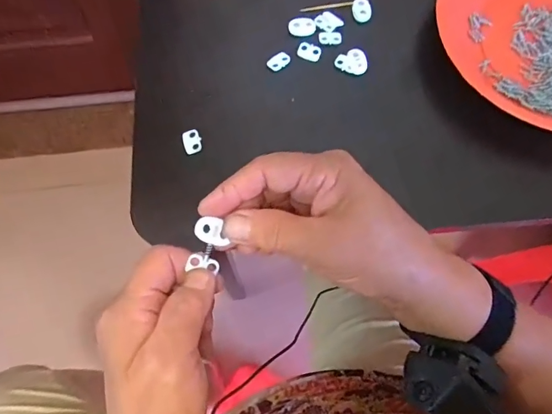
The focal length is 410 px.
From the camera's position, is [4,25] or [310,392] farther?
[4,25]

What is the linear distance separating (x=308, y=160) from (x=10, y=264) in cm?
131.4

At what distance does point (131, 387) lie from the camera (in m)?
0.189

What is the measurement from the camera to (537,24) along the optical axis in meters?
0.346

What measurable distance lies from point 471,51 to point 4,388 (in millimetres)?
590

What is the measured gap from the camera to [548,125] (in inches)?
11.75

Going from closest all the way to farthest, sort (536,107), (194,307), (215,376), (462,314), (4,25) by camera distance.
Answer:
(194,307) < (462,314) < (536,107) < (215,376) < (4,25)

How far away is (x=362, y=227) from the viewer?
21.2 centimetres

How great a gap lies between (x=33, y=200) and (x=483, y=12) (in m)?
1.336

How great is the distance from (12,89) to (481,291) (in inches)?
53.16

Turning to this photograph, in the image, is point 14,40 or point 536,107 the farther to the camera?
point 14,40

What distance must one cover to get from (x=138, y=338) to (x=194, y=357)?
0.028 meters

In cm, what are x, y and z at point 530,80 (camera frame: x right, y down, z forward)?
(20.3, -10.0, 32.9)

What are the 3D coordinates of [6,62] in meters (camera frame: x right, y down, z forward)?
(-0.754, -0.404, 1.157)

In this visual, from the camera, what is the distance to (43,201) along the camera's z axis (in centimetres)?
130.0

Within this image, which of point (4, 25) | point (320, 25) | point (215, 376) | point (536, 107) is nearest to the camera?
point (536, 107)

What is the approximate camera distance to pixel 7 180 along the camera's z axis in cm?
126.7

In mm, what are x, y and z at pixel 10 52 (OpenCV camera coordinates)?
(-740, -429, 1151)

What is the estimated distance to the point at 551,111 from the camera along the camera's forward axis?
0.312 meters

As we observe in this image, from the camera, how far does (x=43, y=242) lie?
128.5 centimetres

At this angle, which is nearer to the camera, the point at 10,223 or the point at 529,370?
the point at 529,370

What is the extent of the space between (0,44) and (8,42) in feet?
0.071

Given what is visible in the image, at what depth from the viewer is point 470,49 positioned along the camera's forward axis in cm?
34.4
